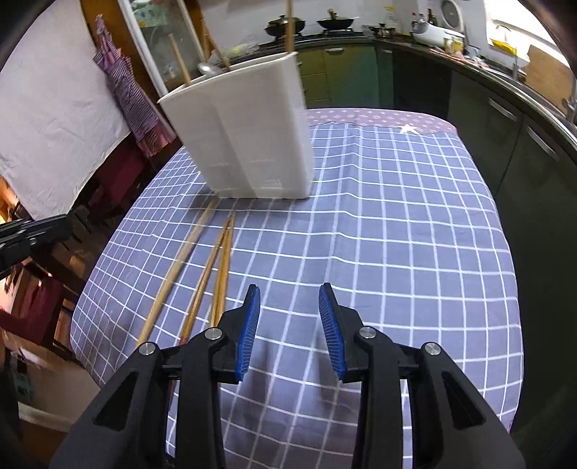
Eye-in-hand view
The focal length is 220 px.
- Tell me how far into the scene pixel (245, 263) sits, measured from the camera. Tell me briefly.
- 22.2 centimetres.
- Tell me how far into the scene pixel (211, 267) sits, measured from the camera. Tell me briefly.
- 22.9 centimetres.
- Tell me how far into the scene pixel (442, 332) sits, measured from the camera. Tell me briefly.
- 13.5 centimetres.
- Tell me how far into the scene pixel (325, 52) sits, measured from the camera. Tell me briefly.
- 112.8 centimetres.
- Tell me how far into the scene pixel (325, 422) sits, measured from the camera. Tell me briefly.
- 12.0 centimetres.
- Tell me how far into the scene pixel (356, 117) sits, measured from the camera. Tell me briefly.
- 36.1 centimetres.
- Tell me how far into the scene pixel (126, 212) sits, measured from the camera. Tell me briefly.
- Maybe 112.5 centimetres.
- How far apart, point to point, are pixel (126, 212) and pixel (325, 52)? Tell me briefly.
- roughly 171.1 centimetres
